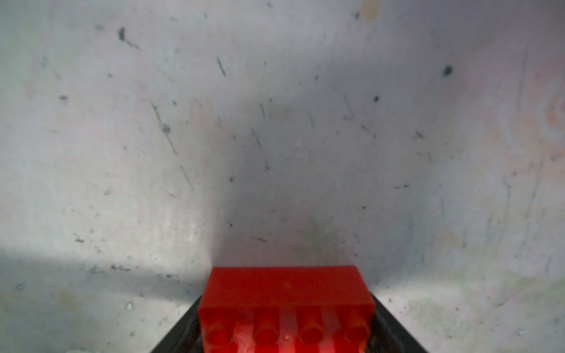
**how far is it pixel (458, 5) to the red lego brick @ (286, 292)
I need it in millimetres. Return JSON.**
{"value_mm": 104}

**Compute the depth of the red lego brick @ (286, 292) in camera coordinates. I need it in millimetres. Return JSON.**
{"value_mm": 76}

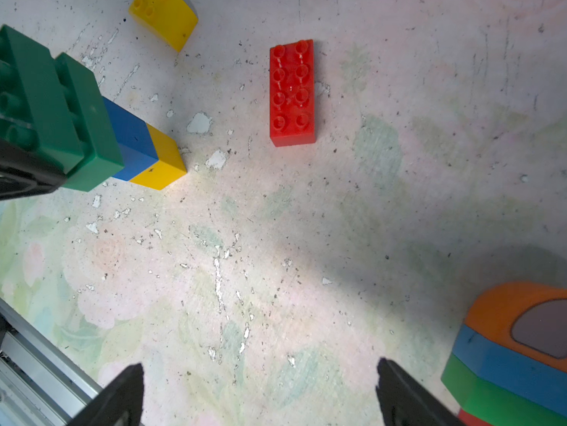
**how far is it the tower @ (90, 124) to pixel (247, 207)
I need it in millimetres. Return JSON.**
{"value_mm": 116}

**Compute the depth of pixel (494, 354) in camera coordinates. I need it in millimetres. Return JSON.**
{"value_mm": 146}

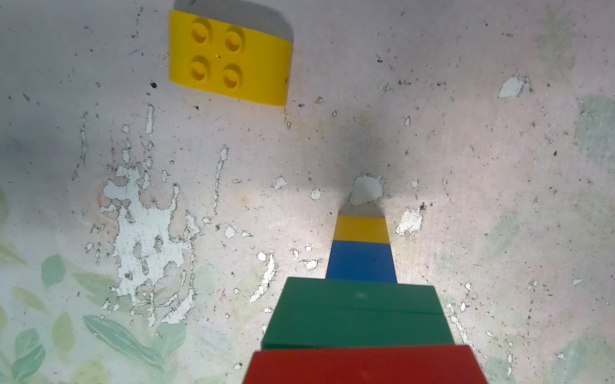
**how far is it the loose yellow round-topped brick @ (229, 58) to pixel (178, 147)
I need it in millimetres. Return JSON.**
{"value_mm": 67}

**Compute the depth of the loose yellow round-topped brick @ (229, 58) in camera coordinates. I need it in millimetres. Return JSON.**
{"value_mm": 176}

